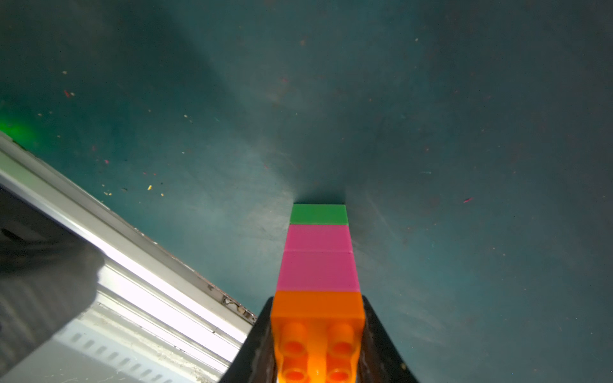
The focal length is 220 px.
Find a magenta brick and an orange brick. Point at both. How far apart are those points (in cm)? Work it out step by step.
Magenta brick: pixel (311, 270), depth ~ 8.4 cm
Orange brick: pixel (316, 319), depth ~ 6.8 cm
Offset in the image plane ~ 0.9 cm
Depth offset = 8.4 - 6.8 = 1.6 cm
Distance = sqrt(offset in the image plane**2 + depth offset**2) = sqrt(0.9**2 + 1.6**2) = 1.8 cm
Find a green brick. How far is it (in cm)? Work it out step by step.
Position in the image: (307, 214)
Edges: (291, 213), (347, 215)
Size in pixels = sqrt((347 - 291)**2 + (215 - 213)**2) = 56 px
Actual size ~ 3.0 cm
Distance = focal length * actual size / size in pixels = 220 * 3.0 / 56 = 11.8 cm
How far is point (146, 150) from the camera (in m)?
0.118
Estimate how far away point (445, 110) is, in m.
0.108
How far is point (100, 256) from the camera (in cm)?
14.9
